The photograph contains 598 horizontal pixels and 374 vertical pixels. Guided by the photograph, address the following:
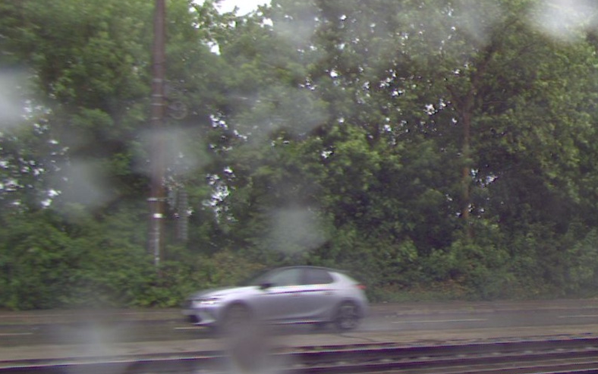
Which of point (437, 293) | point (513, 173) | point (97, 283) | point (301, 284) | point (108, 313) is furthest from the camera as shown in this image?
point (513, 173)

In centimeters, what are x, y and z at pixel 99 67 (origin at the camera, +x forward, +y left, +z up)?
(2537, 615, 358)

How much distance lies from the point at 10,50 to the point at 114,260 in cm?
651

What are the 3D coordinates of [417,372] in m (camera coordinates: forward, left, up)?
(8.27, -1.35, -2.02)

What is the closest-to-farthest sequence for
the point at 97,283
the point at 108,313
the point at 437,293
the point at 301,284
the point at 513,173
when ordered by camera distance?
1. the point at 301,284
2. the point at 108,313
3. the point at 97,283
4. the point at 437,293
5. the point at 513,173

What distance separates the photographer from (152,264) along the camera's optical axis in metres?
24.8

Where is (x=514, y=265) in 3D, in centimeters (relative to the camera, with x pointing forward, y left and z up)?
(3055, -912, -319)

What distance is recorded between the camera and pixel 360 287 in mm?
16952

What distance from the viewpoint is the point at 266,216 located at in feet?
88.9

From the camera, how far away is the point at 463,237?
30.2m

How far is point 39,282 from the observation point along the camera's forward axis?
2297 cm

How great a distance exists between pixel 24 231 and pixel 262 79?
402 inches

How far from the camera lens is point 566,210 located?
35659mm

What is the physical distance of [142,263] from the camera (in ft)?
81.4

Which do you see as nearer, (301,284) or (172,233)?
(301,284)

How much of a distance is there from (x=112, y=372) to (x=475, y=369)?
4.34 m

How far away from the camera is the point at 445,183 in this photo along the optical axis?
29.1 meters

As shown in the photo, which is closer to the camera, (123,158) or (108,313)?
(108,313)

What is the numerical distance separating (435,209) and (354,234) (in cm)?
440

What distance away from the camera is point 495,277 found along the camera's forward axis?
2956cm

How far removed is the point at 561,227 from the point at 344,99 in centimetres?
1218

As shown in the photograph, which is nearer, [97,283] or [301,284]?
[301,284]

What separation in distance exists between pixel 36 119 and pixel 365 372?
840 inches
